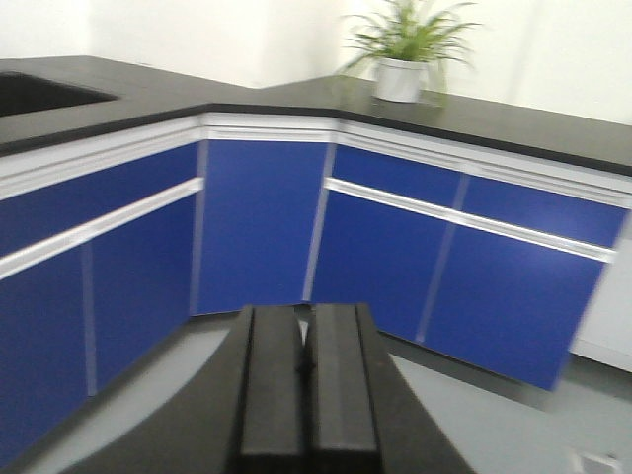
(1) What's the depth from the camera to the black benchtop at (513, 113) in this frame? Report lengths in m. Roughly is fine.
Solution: 1.67 m
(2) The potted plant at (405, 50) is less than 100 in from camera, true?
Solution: yes
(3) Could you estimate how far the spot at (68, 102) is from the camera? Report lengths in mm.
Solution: 1280 mm
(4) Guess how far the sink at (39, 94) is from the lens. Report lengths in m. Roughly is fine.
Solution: 1.31 m
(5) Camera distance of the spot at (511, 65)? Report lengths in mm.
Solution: 1810 mm
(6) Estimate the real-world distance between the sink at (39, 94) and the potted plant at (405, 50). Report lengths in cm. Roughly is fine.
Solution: 108 cm
